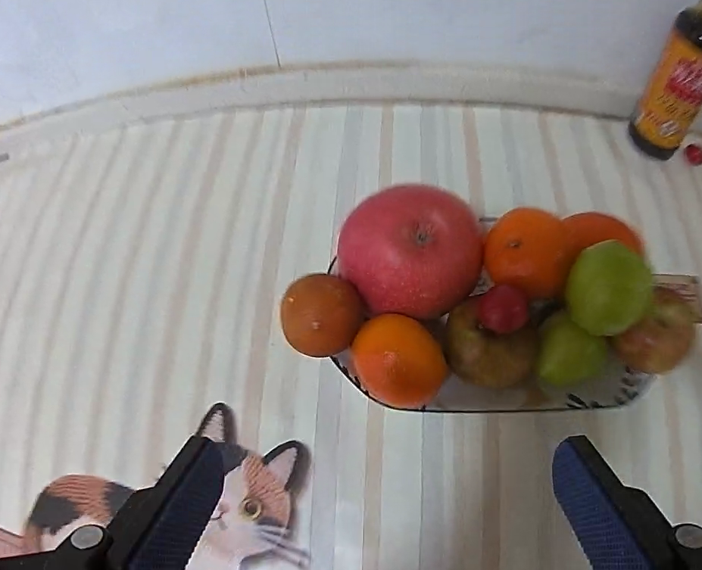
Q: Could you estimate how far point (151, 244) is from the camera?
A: Somewhere near 42.0 cm.
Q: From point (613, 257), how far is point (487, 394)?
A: Straight line: 12.8 cm.
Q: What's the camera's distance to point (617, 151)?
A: It's roughly 42.6 cm from the lens.
